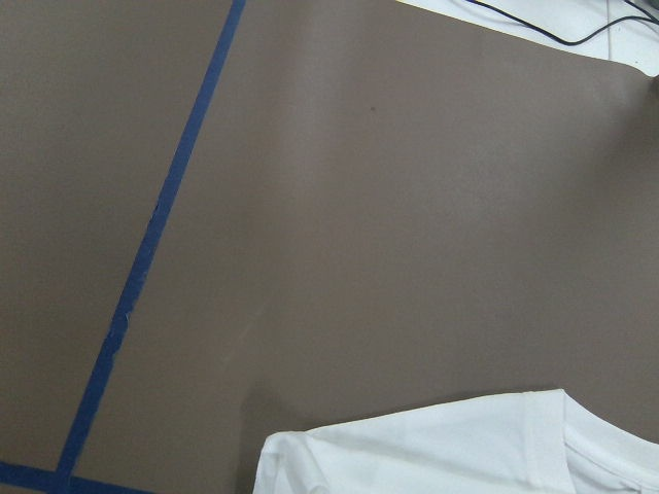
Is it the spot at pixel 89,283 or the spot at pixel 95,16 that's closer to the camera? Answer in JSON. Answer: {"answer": "spot at pixel 89,283"}
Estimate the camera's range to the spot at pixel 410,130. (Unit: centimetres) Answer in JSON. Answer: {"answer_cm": 36}
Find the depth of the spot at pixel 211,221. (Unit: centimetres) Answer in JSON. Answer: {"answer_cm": 31}
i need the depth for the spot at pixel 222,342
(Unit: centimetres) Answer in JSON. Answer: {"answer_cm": 28}
